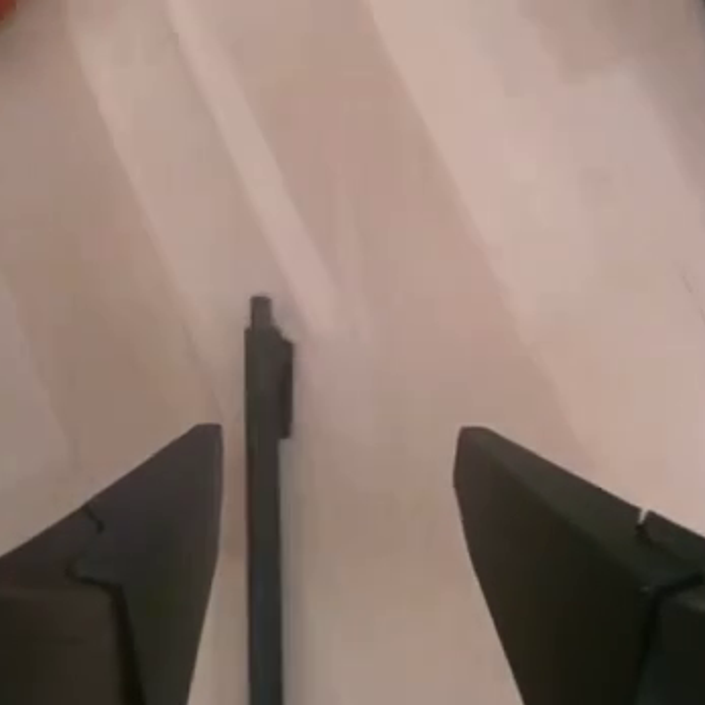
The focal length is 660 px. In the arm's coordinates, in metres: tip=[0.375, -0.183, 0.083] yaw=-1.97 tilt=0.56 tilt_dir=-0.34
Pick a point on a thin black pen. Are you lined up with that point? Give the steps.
Thin black pen: at (269, 488)
Going straight down, the gripper lands at: (320, 483)
Gap right in the picture ~ -0.014 m
Gap up in the picture ~ -0.002 m
Picture right, in the arm's axes = (cos(yaw), sin(yaw)) = (cos(-1.97), sin(-1.97)) = (-0.389, -0.921)
Picture up, in the arm's axes = (-sin(yaw), cos(yaw)) = (0.921, -0.389)
Move = gap right * picture right + gap up * picture up = -0.014 * (-0.389, -0.921) + (-0.002) * (0.921, -0.389) = (0.004, 0.014) m
New position = tip + move = (0.375, -0.183) + (0.004, 0.014) = (0.379, -0.169) m
Distance to move = sqrt(0.004**2 + 0.014**2) = 0.015 m
Lined up (within 0.02 m)? 0.015 < 0.02, so yes
